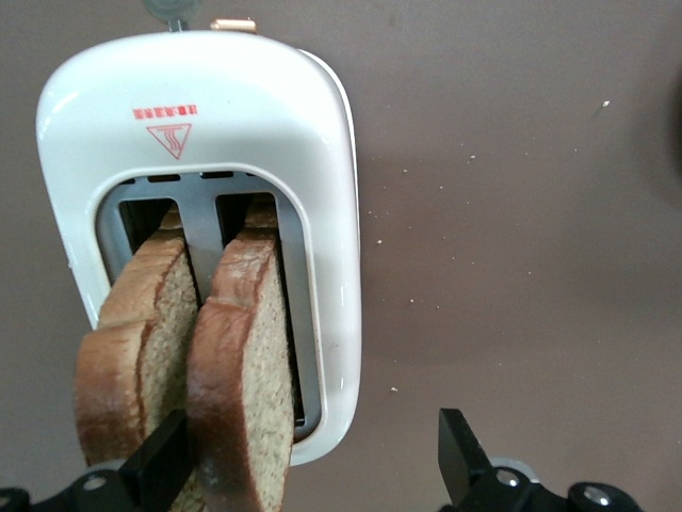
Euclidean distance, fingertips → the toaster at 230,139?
11cm.
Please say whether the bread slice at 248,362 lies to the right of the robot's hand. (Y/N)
N.
